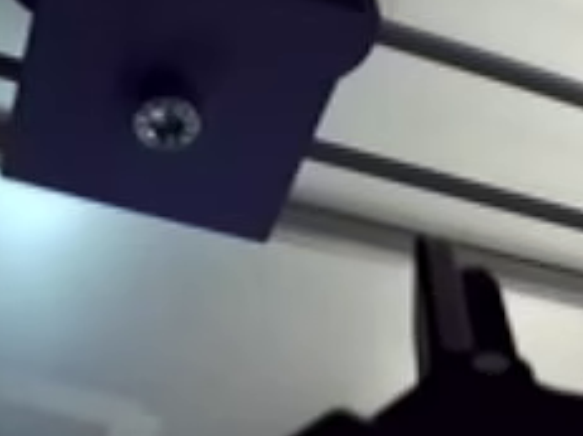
What is the distance between the camera and the spot at pixel (230, 422)? Reply in plain English.
Answer: Around 16 in.
Which one's nearer, the spot at pixel (220, 424) or the spot at pixel (291, 233)? Reply in plain English.
Answer: The spot at pixel (291, 233) is closer.
Now determine: the spot at pixel (291, 1) or the spot at pixel (21, 417), which is farther from the camera? Reply in plain English.
Answer: The spot at pixel (21, 417) lies farther out.
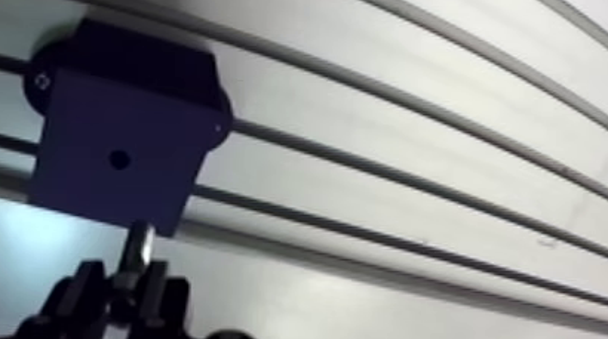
What is the distance between the camera and the spot at pixel (447, 317)? Reply in plain English.
Answer: Around 17 in.
Which one's nearer, the spot at pixel (52, 107) or the spot at pixel (543, 56)? Reply in plain English.
Answer: The spot at pixel (52, 107) is closer.
Now determine: the spot at pixel (585, 338) or the spot at pixel (598, 65), which is farther from the camera? Reply in plain English.
Answer: The spot at pixel (585, 338) lies farther out.
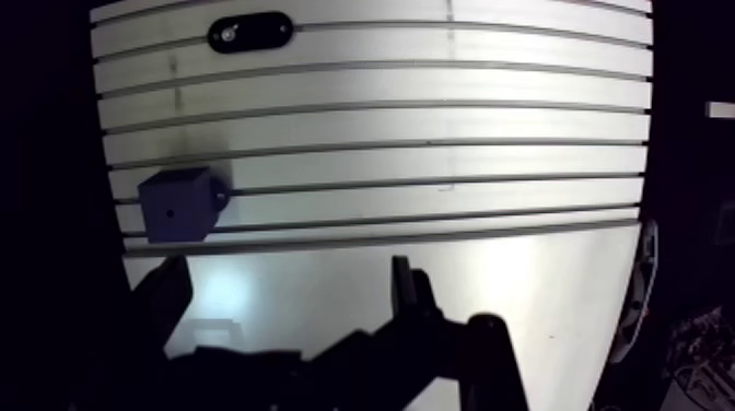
What is the distance between the camera and the spot at pixel (397, 51)? Reply in plain English.
Answer: Around 19 in.
Which one's nearer, the spot at pixel (349, 57) or the spot at pixel (364, 261)? Reply in plain English.
Answer: The spot at pixel (349, 57) is closer.
Now determine: the spot at pixel (549, 94) or the spot at pixel (720, 256), which is farther from the camera? Reply in plain English.
Answer: The spot at pixel (720, 256) lies farther out.
